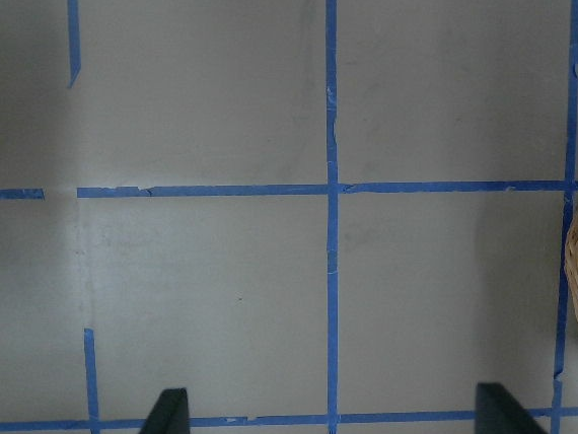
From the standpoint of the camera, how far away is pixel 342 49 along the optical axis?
0.45m

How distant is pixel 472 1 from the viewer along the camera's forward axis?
44.7cm

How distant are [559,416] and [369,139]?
35.7 cm

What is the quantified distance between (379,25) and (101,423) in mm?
483

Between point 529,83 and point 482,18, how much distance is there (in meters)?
0.08

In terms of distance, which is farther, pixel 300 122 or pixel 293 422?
pixel 293 422

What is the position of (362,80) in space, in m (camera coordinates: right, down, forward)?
(0.070, -0.130, 0.453)

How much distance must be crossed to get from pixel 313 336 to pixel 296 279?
6.2 centimetres

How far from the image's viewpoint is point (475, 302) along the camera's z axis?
477mm

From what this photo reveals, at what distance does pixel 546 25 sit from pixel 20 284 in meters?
0.57

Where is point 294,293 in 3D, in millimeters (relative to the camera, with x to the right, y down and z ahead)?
(6, 77, 473)

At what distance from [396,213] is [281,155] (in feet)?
0.42

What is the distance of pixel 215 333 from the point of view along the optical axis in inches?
18.71

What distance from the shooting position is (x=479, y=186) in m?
0.47

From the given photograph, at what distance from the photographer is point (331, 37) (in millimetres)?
448

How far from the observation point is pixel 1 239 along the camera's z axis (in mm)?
462

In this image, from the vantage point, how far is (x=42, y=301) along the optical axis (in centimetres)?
46.9

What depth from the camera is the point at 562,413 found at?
491 millimetres

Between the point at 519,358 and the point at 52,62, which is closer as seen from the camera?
the point at 52,62

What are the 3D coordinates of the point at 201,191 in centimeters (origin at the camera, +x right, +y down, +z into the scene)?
(-8.5, -2.5, 46.0)
